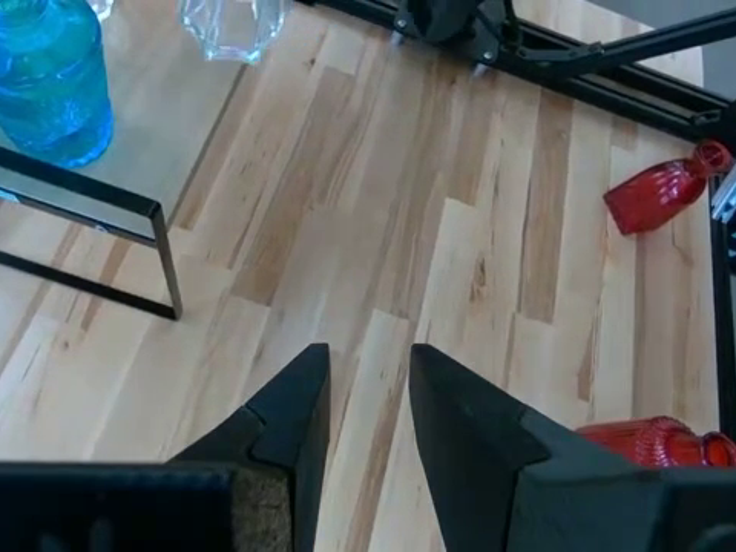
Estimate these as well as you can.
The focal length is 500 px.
Question: Out of point x=692, y=117 and point x=506, y=209, which one is the farther away?
Answer: point x=692, y=117

Question: distance from camera to point x=581, y=220? [centimetres]
Answer: 55.9

Question: How far does point x=581, y=220 sit from point x=571, y=80? [centimetres]
Answer: 18.4

Question: Could you check if point x=428, y=85 is closer to the camera than 30 centimeters?
Answer: No

